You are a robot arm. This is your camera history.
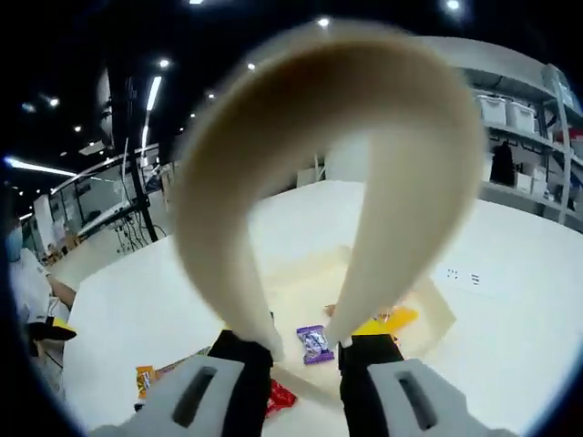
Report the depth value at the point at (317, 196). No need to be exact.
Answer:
approx. 74 centimetres
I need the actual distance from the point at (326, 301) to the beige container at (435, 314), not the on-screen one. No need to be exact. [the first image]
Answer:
approx. 13 centimetres
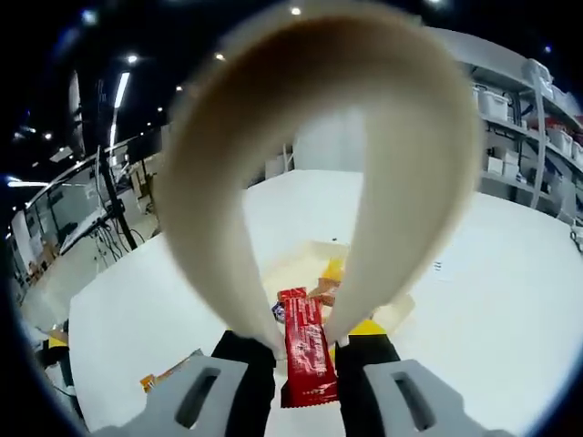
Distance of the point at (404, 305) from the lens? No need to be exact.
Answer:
approx. 19 centimetres
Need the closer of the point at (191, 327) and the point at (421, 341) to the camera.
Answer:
the point at (421, 341)
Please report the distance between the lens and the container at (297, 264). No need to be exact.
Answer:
approx. 31 centimetres
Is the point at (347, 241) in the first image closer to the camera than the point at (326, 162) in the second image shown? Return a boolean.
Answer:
true
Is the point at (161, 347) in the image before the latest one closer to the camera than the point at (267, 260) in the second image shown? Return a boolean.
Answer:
true
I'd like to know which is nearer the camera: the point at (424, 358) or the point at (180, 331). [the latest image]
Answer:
the point at (424, 358)
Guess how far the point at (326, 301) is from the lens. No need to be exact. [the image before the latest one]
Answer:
approx. 22 centimetres
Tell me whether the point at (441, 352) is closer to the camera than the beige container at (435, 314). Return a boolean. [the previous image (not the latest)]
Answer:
true
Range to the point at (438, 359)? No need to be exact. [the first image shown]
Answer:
approx. 12 centimetres
